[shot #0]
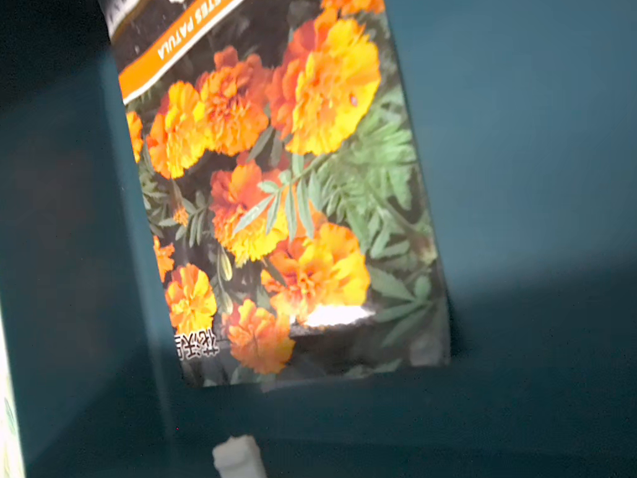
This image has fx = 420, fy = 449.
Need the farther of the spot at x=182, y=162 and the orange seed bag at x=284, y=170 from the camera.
The spot at x=182, y=162
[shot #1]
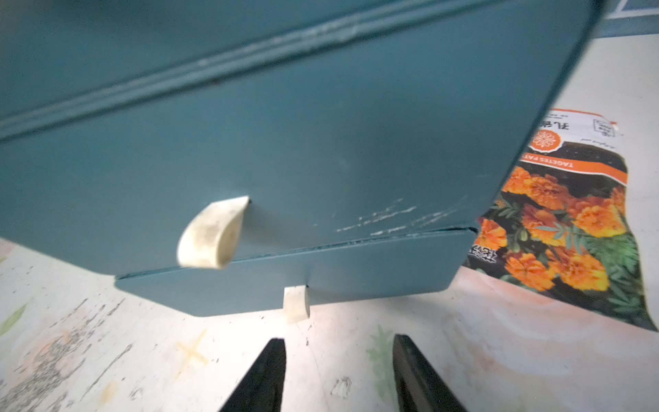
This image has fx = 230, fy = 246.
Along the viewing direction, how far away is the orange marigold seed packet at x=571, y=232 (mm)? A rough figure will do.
159 millimetres
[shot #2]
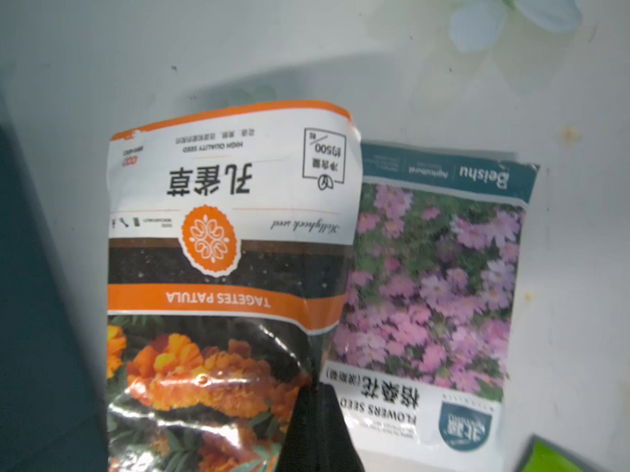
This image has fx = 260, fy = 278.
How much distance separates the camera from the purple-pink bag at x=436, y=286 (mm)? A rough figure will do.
156 millimetres
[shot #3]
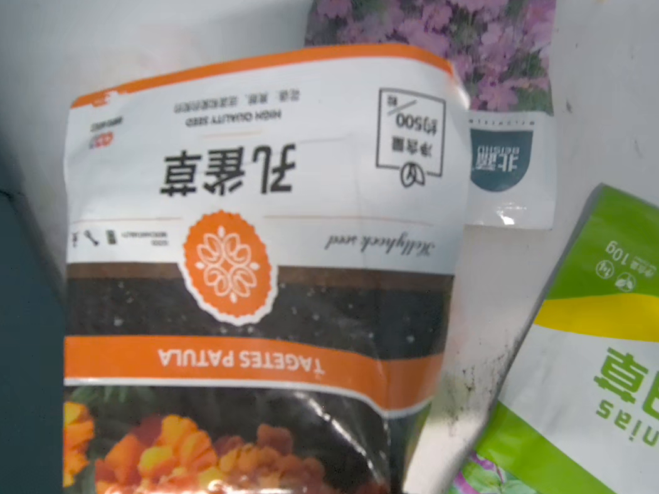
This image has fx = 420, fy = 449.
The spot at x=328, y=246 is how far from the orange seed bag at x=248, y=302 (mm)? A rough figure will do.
21 millimetres
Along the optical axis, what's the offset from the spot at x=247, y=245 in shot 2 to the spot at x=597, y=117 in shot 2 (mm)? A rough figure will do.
89 millimetres
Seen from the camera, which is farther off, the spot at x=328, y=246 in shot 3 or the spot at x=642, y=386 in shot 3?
The spot at x=642, y=386 in shot 3
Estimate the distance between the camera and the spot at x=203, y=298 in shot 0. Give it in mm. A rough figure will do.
142 millimetres
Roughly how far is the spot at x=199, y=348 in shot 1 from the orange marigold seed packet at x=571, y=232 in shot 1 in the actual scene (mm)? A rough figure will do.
274 millimetres
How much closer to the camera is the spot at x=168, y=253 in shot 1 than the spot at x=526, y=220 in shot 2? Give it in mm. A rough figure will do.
69 millimetres
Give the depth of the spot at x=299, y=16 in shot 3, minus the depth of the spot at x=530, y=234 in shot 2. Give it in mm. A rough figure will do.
28 millimetres
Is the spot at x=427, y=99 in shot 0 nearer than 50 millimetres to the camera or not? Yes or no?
No
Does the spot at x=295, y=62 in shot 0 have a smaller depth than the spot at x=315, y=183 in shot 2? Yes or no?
No
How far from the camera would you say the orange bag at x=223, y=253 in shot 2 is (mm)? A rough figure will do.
92 millimetres
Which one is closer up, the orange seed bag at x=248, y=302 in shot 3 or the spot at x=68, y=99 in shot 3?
The orange seed bag at x=248, y=302 in shot 3
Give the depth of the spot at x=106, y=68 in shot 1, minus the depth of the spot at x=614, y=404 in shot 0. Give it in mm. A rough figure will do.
-35 millimetres
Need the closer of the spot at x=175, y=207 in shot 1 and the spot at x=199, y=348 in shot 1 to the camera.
The spot at x=175, y=207 in shot 1
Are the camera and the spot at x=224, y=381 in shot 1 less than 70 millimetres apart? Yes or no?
No
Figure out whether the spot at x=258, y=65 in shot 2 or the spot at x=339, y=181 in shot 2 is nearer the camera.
The spot at x=339, y=181 in shot 2
